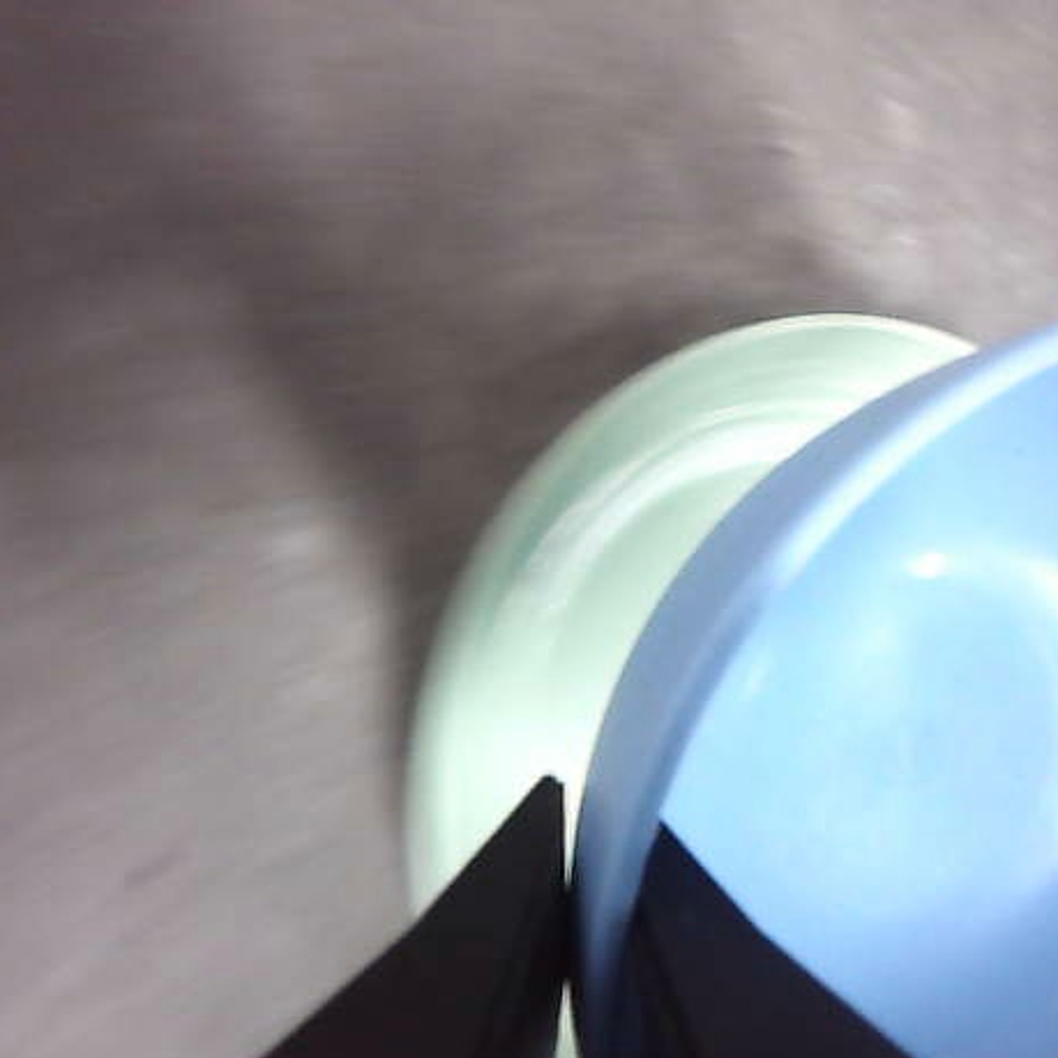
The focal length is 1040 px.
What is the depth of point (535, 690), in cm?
23.1
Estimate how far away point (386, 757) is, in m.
0.226
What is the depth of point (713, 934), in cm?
8.5
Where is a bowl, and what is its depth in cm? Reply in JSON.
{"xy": [983, 741], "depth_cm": 17.1}
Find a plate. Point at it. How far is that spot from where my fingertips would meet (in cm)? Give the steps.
Where the fingertips would meet: pixel (592, 805), depth ≈ 12.3 cm
Plate: pixel (570, 575), depth ≈ 23.1 cm
Ahead = object depth - fingertip depth = 23.1 - 12.3 = 10.8 cm
Right of the fingertips ≈ -0.4 cm
Down from the fingertips ≈ -2.5 cm
Total distance = sqrt(ahead^2 + right^2 + down^2) = sqrt(10.8^2 + (-0.4)^2 + (-2.5)^2) = 11.1 cm
